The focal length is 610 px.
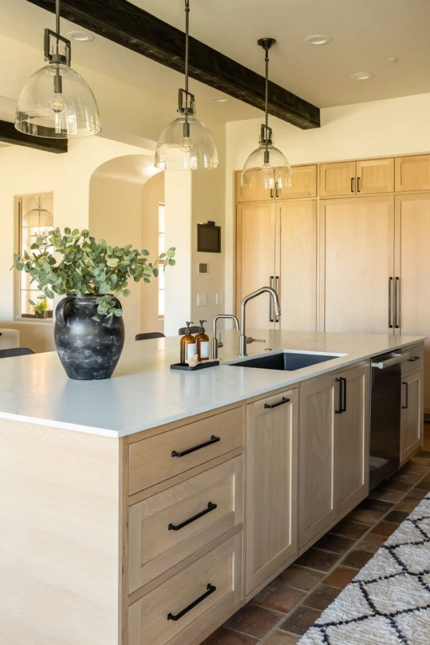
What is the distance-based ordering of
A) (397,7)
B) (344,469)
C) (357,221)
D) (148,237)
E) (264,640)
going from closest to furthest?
(264,640) → (344,469) → (397,7) → (357,221) → (148,237)

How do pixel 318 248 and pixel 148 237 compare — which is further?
pixel 148 237

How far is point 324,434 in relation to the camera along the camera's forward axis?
271 cm

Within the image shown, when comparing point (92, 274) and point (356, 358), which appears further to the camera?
point (356, 358)

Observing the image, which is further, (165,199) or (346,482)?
(165,199)

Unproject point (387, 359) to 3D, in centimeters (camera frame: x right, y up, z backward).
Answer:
(96, -21, -342)

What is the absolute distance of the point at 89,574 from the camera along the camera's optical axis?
5.20 feet

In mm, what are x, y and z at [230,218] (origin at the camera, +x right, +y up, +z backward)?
(159, 1053, -6184)

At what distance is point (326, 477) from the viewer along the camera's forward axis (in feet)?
9.02

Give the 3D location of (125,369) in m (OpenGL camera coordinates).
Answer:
(-0.38, -0.20, -2.64)

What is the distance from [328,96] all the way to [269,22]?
5.39ft

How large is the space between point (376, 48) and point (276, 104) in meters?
0.97

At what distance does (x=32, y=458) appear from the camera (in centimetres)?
170

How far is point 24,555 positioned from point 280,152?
2.76 metres

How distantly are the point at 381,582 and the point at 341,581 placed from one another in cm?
16

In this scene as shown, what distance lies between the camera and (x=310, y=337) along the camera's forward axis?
4023 mm

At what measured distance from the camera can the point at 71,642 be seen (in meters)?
1.63

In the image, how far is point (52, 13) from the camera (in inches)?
138

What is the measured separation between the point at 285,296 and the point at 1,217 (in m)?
3.81

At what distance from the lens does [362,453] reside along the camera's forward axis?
3.20 meters

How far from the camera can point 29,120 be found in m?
2.33

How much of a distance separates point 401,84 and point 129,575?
4.52 metres

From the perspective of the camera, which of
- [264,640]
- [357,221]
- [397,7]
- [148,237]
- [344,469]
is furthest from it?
[148,237]
